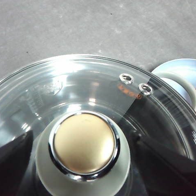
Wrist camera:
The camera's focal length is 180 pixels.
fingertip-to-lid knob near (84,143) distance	1.2 centimetres
